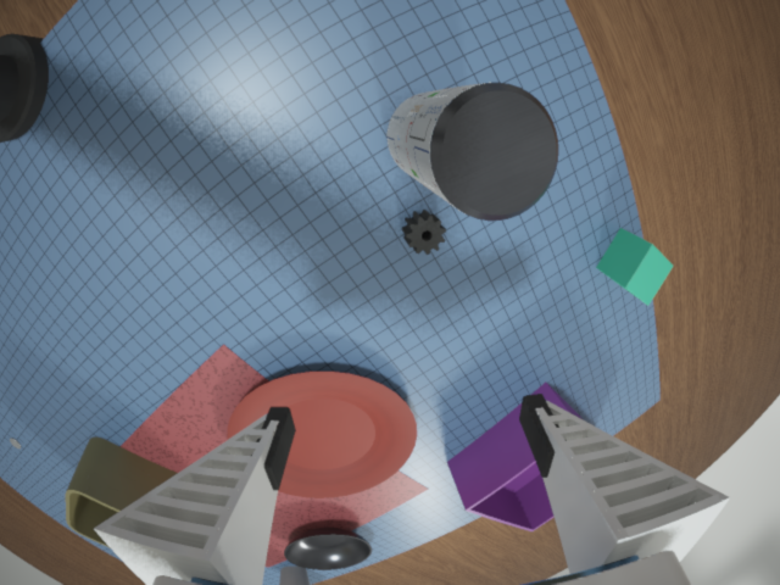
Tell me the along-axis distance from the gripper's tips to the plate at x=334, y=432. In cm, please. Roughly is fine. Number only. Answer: 18
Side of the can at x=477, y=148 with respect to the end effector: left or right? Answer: right
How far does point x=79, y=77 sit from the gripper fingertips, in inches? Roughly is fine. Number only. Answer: 13
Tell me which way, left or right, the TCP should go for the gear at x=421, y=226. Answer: right
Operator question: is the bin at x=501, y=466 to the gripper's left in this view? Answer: no
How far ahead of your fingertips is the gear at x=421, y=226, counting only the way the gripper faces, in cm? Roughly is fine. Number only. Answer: 17
